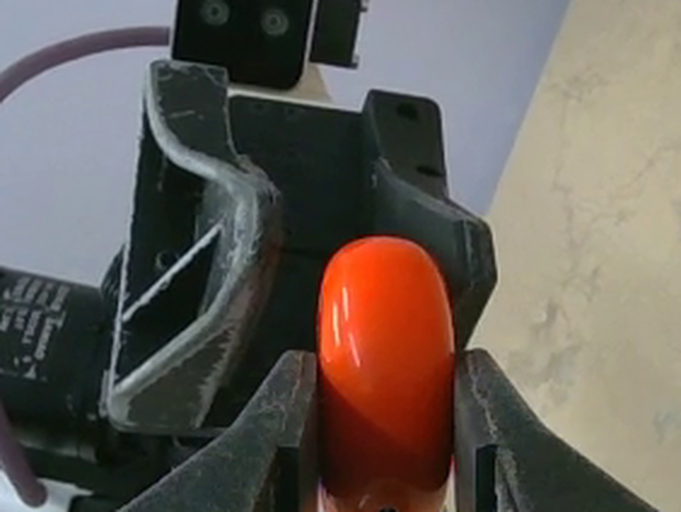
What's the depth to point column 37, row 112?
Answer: ~72.4 centimeters.
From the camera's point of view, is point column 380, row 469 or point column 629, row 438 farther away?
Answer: Point column 629, row 438.
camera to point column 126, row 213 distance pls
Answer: ~75.2 centimeters.
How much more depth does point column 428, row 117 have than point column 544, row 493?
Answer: ~17.8 centimeters.
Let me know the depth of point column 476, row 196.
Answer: ~76.9 centimeters.
